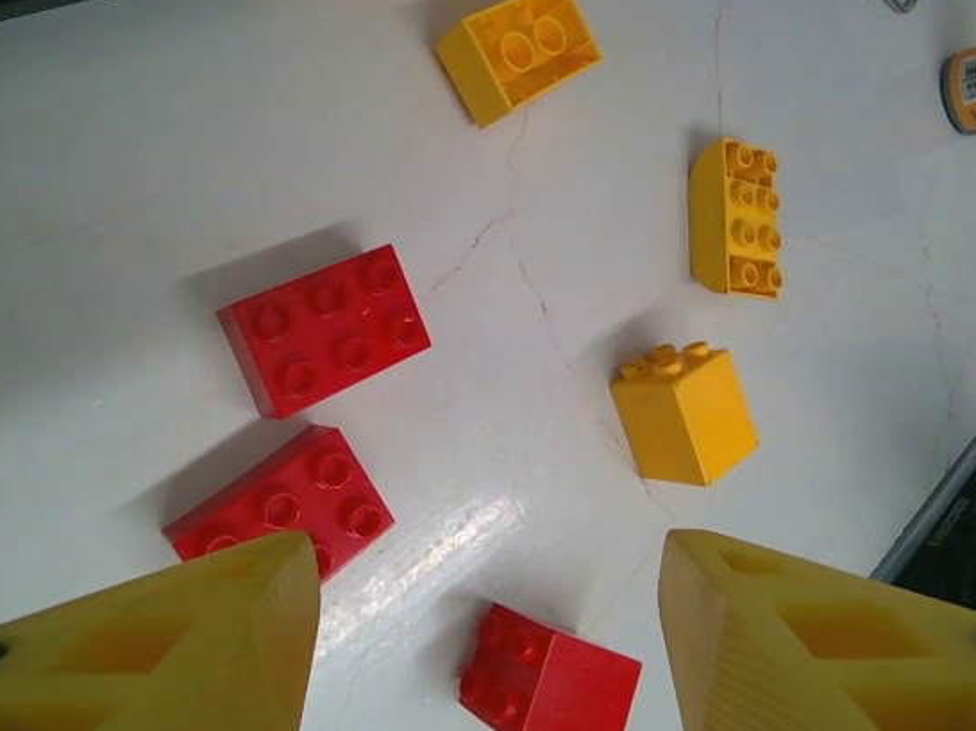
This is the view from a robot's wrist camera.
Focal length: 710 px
1. A curtain drawn sideways across the camera's view hides the yellow lego at (517,49) sooner than the glossy red brick at (326,329). Was it drawn from the left or right?
right
2. If paper is unrolled rightward across the image from beyond both, which of the glossy red brick at (326,329) or the yellow lego at (517,49) vanishes under it first?
the glossy red brick
